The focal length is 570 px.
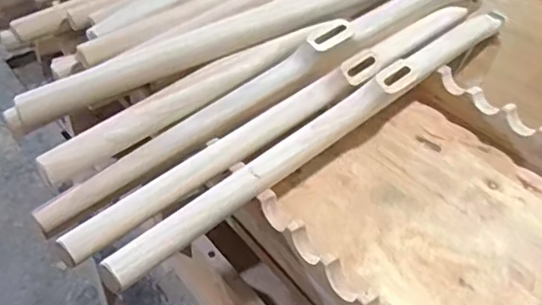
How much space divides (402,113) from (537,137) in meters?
0.165

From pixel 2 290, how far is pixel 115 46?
3.897 ft

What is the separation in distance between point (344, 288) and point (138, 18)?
456mm

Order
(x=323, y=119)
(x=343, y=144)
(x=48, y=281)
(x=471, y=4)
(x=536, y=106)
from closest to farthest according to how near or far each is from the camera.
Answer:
(x=323, y=119) < (x=343, y=144) < (x=536, y=106) < (x=471, y=4) < (x=48, y=281)

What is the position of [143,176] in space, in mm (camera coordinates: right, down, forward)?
(-140, 27, 626)

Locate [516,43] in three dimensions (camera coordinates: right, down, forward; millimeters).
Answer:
(399, -177, 962)

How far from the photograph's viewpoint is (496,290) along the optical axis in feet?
1.887

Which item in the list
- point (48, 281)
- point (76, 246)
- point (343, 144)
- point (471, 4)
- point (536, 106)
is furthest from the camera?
point (48, 281)

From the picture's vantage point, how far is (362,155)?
28.06 inches

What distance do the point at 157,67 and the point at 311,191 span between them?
23.3 cm

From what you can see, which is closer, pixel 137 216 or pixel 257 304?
pixel 137 216

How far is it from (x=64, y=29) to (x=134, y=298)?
421 millimetres

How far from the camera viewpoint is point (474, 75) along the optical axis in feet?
2.864

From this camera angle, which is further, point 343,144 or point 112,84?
point 343,144

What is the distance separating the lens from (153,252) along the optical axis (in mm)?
526

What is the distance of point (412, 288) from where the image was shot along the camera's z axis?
1.871 ft

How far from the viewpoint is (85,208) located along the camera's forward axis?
0.601m

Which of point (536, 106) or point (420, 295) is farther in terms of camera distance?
point (536, 106)

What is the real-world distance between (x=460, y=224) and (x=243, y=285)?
259 mm

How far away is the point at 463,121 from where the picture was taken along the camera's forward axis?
75.3 cm

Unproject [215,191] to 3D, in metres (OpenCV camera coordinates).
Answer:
(-0.055, 0.039, 0.573)

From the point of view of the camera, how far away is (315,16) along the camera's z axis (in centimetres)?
74.6

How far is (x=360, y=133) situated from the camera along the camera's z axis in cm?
74.3
